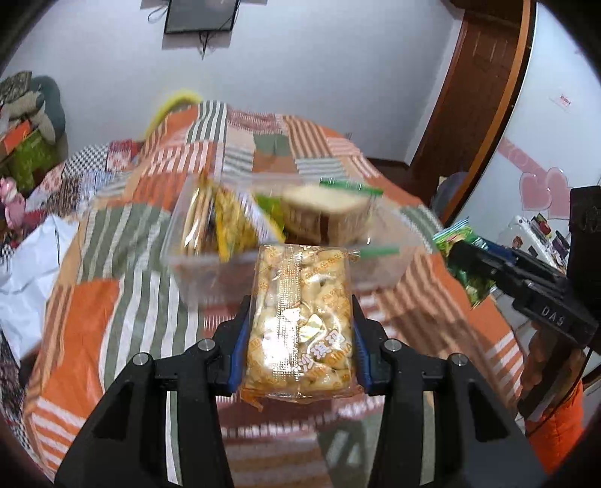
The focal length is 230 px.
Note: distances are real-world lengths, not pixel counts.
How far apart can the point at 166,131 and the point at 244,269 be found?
0.643m

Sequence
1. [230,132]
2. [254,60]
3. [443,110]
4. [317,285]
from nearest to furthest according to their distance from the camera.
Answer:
[317,285] < [230,132] < [254,60] < [443,110]

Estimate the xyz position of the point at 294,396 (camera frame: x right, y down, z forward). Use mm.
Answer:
(-3, 58, 73)

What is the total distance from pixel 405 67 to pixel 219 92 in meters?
1.477

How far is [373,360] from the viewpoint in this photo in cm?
7.0

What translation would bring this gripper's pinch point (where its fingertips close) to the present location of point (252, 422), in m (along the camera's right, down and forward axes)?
(-0.038, 0.106, 0.006)

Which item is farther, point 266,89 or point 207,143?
point 266,89

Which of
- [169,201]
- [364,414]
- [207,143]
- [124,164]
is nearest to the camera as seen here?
[364,414]

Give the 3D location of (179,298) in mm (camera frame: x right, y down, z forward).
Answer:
(-131, 60, 218)

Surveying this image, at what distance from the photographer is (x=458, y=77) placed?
4.203 ft

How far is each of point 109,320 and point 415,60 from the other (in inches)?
90.29

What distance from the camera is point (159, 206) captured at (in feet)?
0.949

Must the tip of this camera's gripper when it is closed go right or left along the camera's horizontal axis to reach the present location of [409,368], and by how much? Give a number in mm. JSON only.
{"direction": "right", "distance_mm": 35}

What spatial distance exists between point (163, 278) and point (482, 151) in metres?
1.434

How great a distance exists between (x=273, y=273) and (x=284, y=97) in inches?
62.37

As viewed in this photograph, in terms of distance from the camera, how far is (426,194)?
192.1cm

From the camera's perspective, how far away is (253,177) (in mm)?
295

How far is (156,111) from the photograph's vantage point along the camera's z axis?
1.042 metres

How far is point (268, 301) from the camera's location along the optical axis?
9.6 cm

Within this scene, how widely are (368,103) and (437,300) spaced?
5.926ft

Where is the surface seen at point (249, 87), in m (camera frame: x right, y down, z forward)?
(-0.325, -0.980, 1.196)

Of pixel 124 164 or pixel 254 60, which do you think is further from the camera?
pixel 254 60

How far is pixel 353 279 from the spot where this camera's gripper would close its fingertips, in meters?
0.126

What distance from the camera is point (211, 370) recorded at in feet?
0.215

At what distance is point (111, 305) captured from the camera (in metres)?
0.180

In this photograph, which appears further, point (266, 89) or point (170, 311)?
point (266, 89)

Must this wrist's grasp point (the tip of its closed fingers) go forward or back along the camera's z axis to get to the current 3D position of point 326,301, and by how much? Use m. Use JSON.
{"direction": "back", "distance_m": 0.032}
